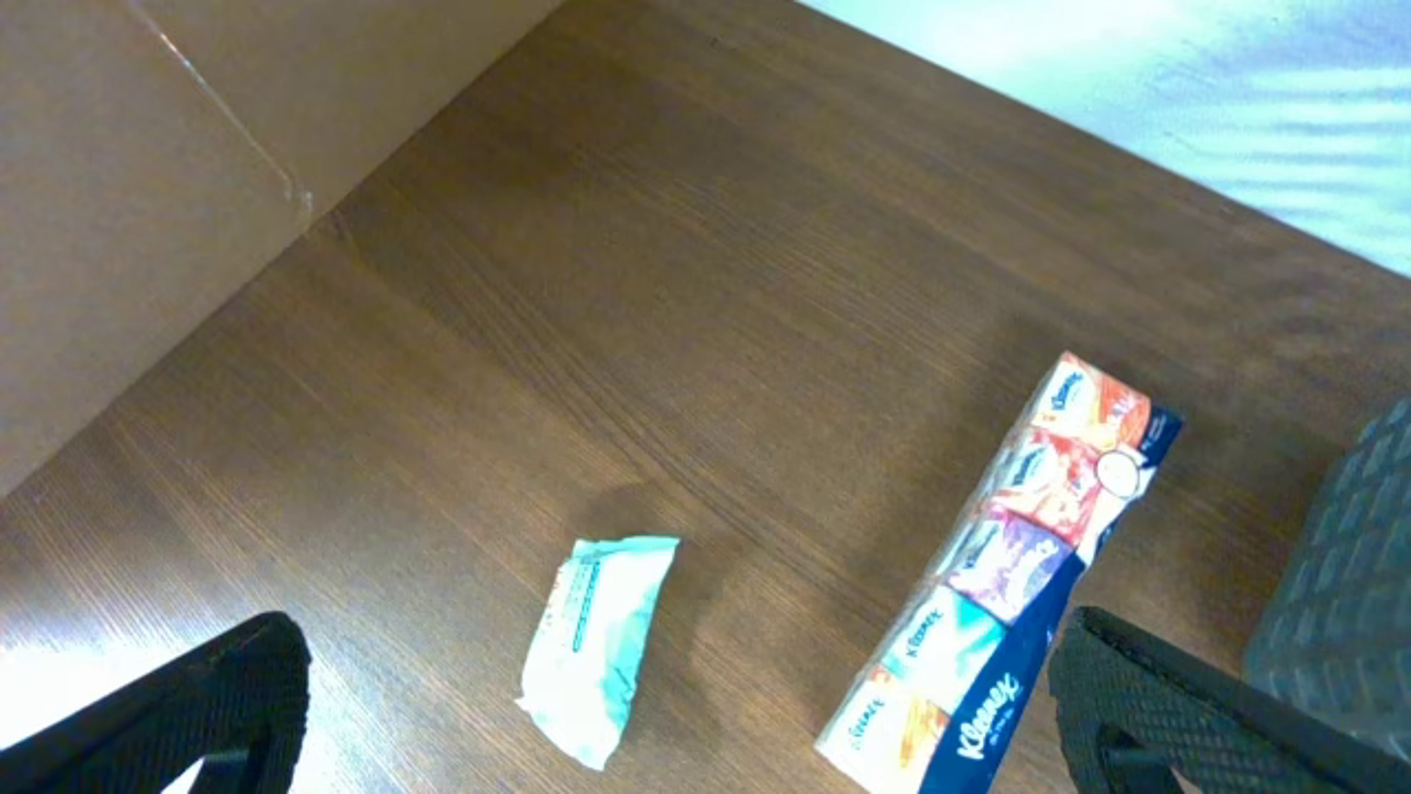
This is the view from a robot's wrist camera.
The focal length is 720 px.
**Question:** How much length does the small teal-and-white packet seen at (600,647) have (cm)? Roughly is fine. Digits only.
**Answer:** 11

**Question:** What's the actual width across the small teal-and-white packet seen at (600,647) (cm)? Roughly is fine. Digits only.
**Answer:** 6

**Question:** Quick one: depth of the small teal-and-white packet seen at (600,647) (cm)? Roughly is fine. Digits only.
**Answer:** 39

